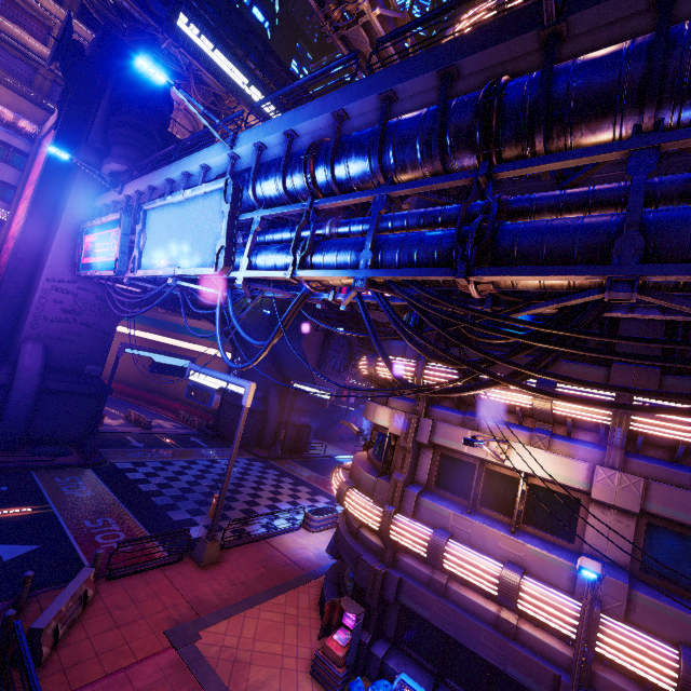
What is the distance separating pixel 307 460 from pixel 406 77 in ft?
105

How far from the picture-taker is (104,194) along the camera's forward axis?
20922mm

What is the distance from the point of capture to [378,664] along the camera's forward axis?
996 centimetres

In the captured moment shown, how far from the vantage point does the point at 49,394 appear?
2145cm

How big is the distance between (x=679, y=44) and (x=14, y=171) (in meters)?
41.1

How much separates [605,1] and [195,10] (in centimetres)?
5108

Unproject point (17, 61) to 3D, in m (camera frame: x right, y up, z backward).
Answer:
(-31.68, 27.51, -33.41)

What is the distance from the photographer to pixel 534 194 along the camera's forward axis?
7383 mm

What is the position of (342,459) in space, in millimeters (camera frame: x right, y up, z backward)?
(-301, -12714, -38562)

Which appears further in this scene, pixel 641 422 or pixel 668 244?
pixel 641 422

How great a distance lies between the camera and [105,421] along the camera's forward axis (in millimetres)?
30547

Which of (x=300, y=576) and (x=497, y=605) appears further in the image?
(x=300, y=576)

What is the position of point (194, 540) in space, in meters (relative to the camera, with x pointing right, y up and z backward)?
(-6.70, -8.67, -15.38)

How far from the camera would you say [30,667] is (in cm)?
682

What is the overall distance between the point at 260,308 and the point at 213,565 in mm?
22610

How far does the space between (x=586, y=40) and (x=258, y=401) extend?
32936mm

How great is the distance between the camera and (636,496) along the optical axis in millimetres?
7566

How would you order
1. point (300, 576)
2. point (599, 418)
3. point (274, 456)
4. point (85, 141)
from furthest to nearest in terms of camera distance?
point (274, 456)
point (85, 141)
point (300, 576)
point (599, 418)

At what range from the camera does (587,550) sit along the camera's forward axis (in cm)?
825

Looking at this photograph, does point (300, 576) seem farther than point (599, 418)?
Yes

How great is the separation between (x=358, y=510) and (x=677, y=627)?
7497 mm

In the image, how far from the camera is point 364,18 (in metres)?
15.1

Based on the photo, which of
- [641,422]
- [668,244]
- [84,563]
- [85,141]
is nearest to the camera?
[668,244]
